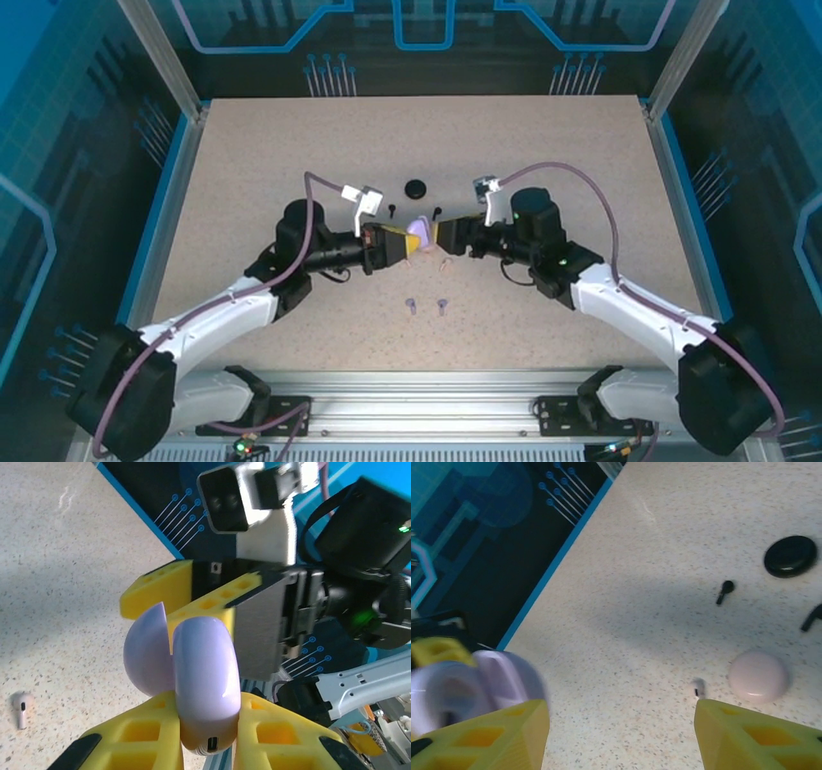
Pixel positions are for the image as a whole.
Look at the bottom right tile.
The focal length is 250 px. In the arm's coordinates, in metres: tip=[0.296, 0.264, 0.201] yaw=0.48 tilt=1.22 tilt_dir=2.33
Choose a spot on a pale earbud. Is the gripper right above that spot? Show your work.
Pale earbud: pixel (698, 687)
Going straight down, the gripper lands at: (755, 769)
Gap right in the image ≈ -0.033 m
Gap up in the image ≈ 0.081 m
Image right, in the arm's axes = (cos(yaw), sin(yaw)) = (cos(0.48), sin(0.48)) = (0.887, 0.462)
Image up, in the arm's axes = (-sin(yaw), cos(yaw)) = (-0.462, 0.887)
Move = gap right · image right + gap up · image up = -0.033 · (0.887, 0.462) + 0.081 · (-0.462, 0.887) = (-0.067, 0.057) m
Goal = tip + move = (0.296, 0.264) + (-0.067, 0.057) = (0.229, 0.321) m
Length of the move = √((-0.067)² + 0.057²) = 0.088 m
Lined up (within 0.02 m)? 0.088 ≥ 0.02, so no
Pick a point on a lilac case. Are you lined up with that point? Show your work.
Lilac case: pixel (468, 683)
Going straight down, the gripper lands at: (755, 769)
Gap right in the image ≈ -0.040 m
Gap up in the image ≈ 0.007 m
Image right, in the arm's axes = (cos(yaw), sin(yaw)) = (cos(0.48), sin(0.48)) = (0.887, 0.462)
Image up, in the arm's axes = (-sin(yaw), cos(yaw)) = (-0.462, 0.887)
Move = gap right · image right + gap up · image up = -0.040 · (0.887, 0.462) + 0.007 · (-0.462, 0.887) = (-0.039, -0.012) m
Goal = tip + move = (0.296, 0.264) + (-0.039, -0.012) = (0.257, 0.252) m
Length of the move = √((-0.039)² + (-0.012)²) = 0.041 m
Lined up (within 0.02 m)? 0.041 ≥ 0.02, so no
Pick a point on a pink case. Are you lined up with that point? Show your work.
Pink case: pixel (758, 675)
Going straight down, the gripper lands at: (755, 769)
Gap right in the image ≈ 0.030 m
Gap up in the image ≈ 0.068 m
Image right, in the arm's axes = (cos(yaw), sin(yaw)) = (cos(0.48), sin(0.48)) = (0.887, 0.462)
Image up, in the arm's axes = (-sin(yaw), cos(yaw)) = (-0.462, 0.887)
Move = gap right · image right + gap up · image up = 0.030 · (0.887, 0.462) + 0.068 · (-0.462, 0.887) = (-0.005, 0.074) m
Goal = tip + move = (0.296, 0.264) + (-0.005, 0.074) = (0.291, 0.338) m
Length of the move = √((-0.005)² + 0.074²) = 0.074 m
Lined up (within 0.02 m)? 0.074 ≥ 0.02, so no
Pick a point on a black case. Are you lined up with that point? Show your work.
Black case: pixel (790, 556)
Going straight down, the gripper lands at: (755, 769)
Gap right in the image ≈ 0.100 m
Gap up in the image ≈ 0.181 m
Image right, in the arm's axes = (cos(yaw), sin(yaw)) = (cos(0.48), sin(0.48)) = (0.887, 0.462)
Image up, in the arm's axes = (-sin(yaw), cos(yaw)) = (-0.462, 0.887)
Move = gap right · image right + gap up · image up = 0.100 · (0.887, 0.462) + 0.181 · (-0.462, 0.887) = (0.005, 0.207) m
Goal = tip + move = (0.296, 0.264) + (0.005, 0.207) = (0.301, 0.471) m
Length of the move = √(0.005² + 0.207²) = 0.207 m
Lined up (within 0.02 m)? 0.207 ≥ 0.02, so no
